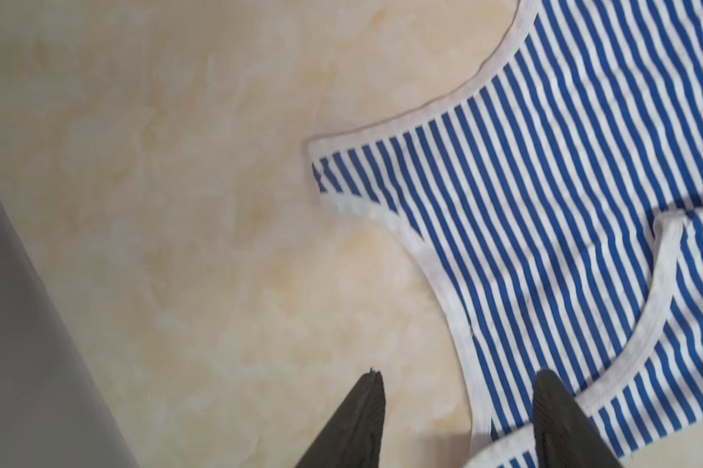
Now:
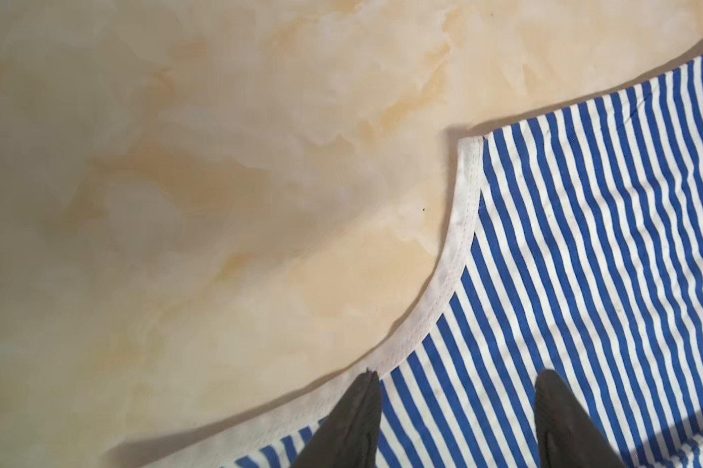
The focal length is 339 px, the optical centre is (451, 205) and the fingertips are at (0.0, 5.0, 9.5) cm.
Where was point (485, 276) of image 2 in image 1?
[554, 22]
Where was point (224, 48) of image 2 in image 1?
out of view
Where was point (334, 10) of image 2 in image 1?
out of view
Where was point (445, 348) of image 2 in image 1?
[521, 75]
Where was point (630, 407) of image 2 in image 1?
[699, 150]
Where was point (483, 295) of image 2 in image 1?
[552, 38]
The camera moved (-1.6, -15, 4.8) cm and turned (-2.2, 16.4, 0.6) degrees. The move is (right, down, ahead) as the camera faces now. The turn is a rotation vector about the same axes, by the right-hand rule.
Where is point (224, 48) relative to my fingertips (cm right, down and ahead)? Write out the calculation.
Same point in image 1: out of view, so can't triangulate
Depth ≈ 14.2 cm
Right of the camera ≈ -9.5 cm
Down from the camera ≈ -6.2 cm
Offset = (right, down, depth) − fingertips = (-9.5, -6.2, 14.2) − (0.0, 5.0, 9.5) = (-9.5, -11.2, 4.7) cm
Between the fingers? no
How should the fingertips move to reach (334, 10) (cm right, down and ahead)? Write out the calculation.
Same point in image 1: out of view, so can't triangulate
Depth ≈ 14.9 cm
Right of the camera ≈ -5.1 cm
Down from the camera ≈ -8.0 cm
Offset = (right, down, depth) − fingertips = (-5.1, -8.0, 14.9) − (0.0, 5.0, 9.5) = (-5.1, -13.0, 5.4) cm
Between the fingers? no
